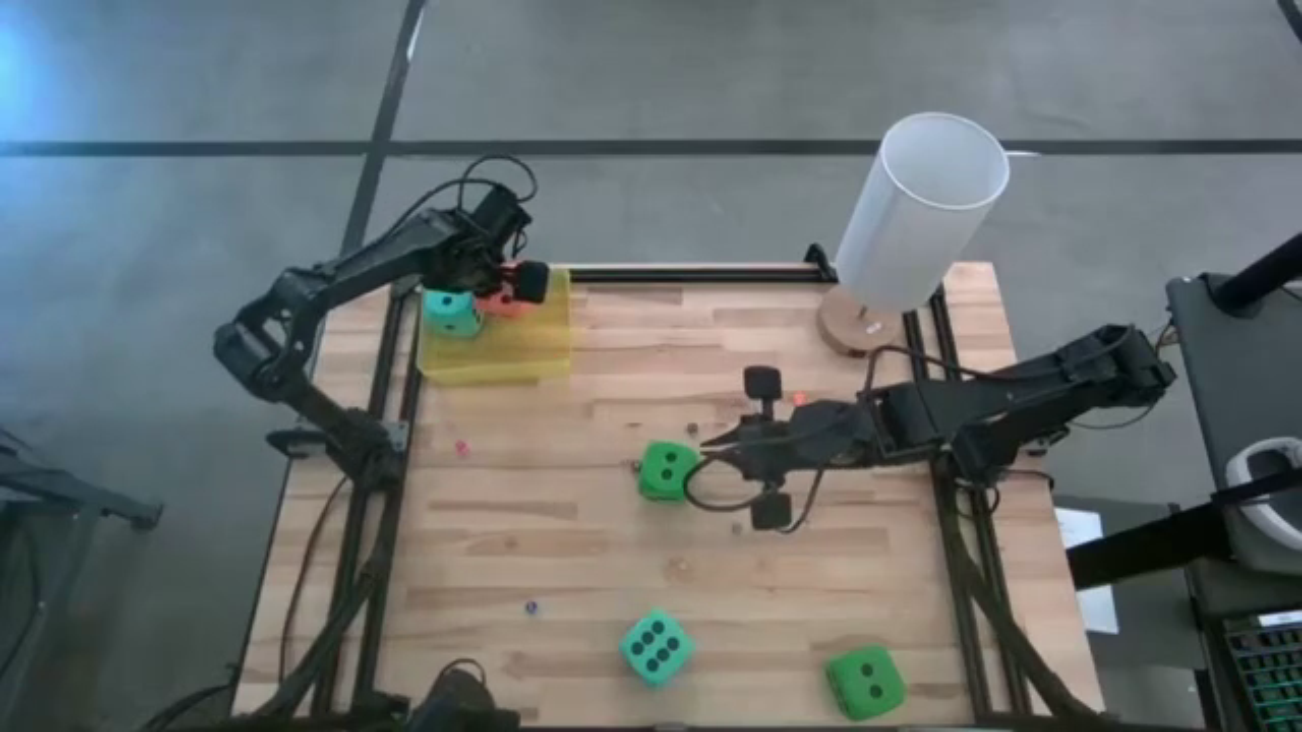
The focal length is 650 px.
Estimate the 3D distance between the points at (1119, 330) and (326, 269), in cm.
87.1
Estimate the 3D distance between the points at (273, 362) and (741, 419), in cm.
51.2
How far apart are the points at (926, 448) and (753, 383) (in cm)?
19.5
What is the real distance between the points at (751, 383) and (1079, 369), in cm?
32.7
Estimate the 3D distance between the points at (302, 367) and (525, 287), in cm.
34.8
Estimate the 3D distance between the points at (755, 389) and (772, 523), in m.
0.15
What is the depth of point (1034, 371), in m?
0.65
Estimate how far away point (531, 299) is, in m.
0.97
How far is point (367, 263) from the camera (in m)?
0.74
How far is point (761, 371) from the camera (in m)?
0.74
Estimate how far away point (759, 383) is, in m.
0.74
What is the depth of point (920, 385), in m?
0.67
